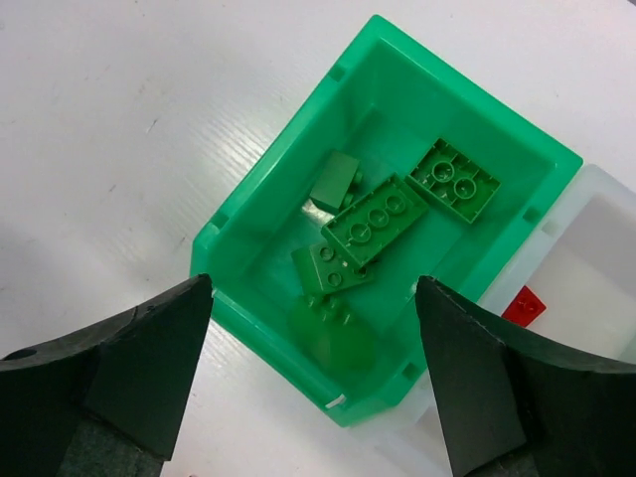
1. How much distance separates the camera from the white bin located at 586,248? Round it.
9 inches.
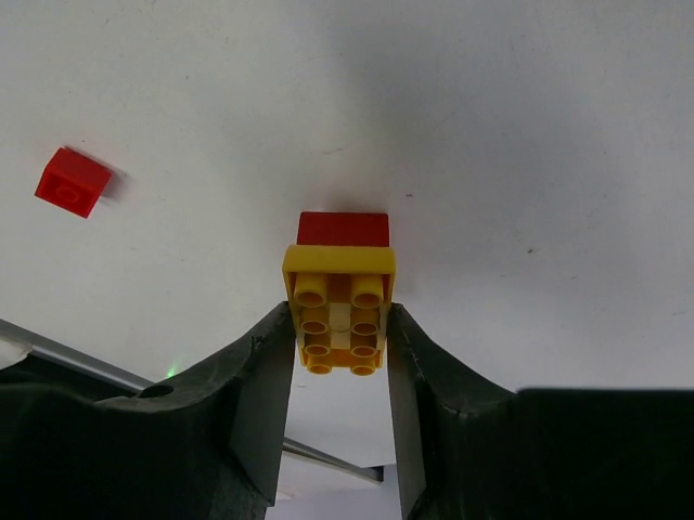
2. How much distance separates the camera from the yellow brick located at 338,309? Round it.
5 inches.
